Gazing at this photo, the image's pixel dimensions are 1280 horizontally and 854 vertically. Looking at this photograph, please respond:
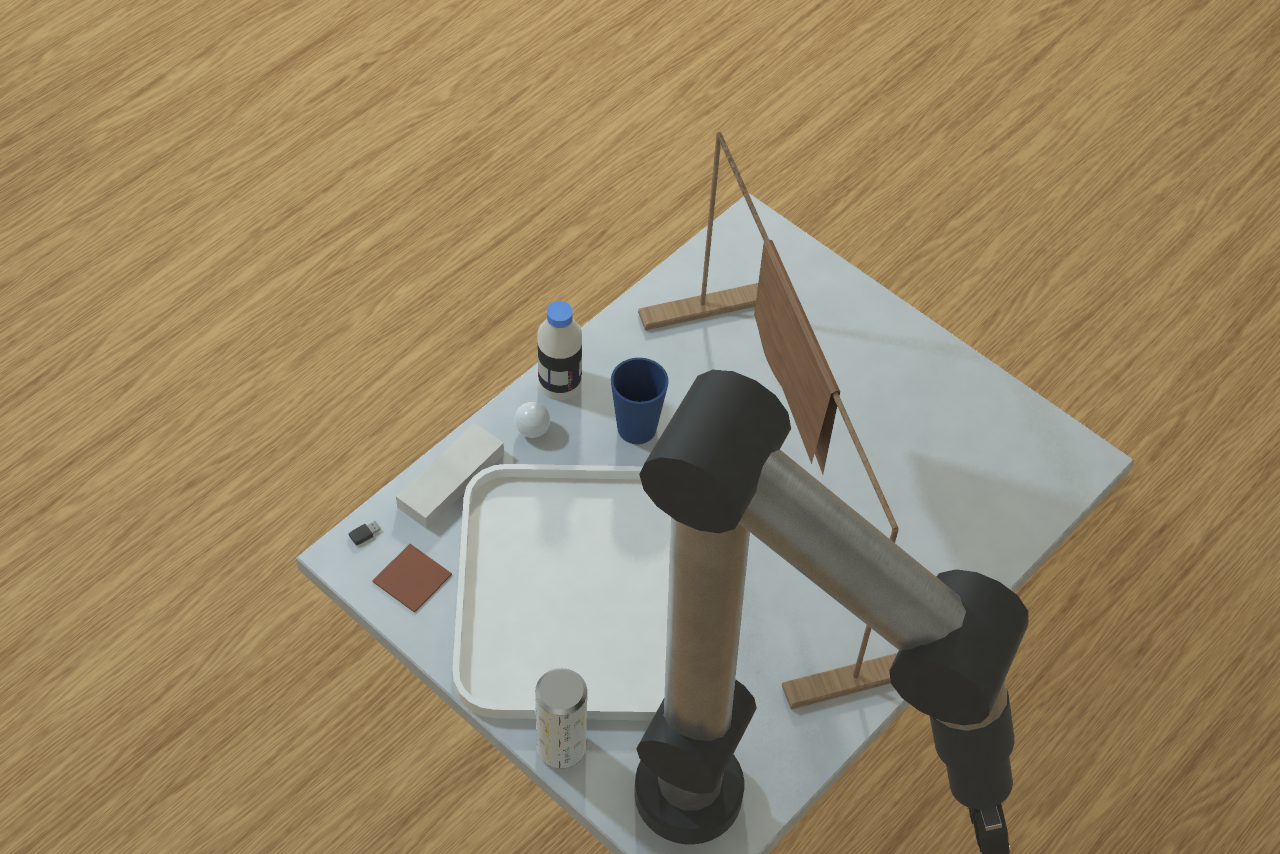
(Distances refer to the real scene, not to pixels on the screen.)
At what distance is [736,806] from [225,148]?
1954 millimetres

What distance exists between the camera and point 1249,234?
11.145 feet

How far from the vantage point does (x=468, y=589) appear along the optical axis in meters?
2.107

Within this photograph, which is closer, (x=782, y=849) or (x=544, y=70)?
(x=782, y=849)

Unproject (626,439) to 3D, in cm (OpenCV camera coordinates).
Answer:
(-1.6, 1.5, 223.1)

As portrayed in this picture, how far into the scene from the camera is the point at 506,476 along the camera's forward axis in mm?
2195

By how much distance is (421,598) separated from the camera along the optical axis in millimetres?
2098

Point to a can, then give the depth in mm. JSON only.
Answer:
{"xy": [561, 717], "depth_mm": 1885}

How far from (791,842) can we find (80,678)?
1.087 metres

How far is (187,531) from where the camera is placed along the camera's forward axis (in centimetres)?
295.6

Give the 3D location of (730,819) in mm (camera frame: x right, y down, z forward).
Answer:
(94, 406, 1931)

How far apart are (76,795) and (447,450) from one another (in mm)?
923

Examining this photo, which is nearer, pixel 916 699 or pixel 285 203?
pixel 916 699

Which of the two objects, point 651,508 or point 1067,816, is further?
point 1067,816

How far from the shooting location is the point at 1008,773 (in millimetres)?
1646

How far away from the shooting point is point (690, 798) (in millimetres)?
1903

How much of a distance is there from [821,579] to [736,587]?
119mm

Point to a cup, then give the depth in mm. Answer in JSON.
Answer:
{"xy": [638, 398], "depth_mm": 2237}

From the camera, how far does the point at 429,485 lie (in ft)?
7.089
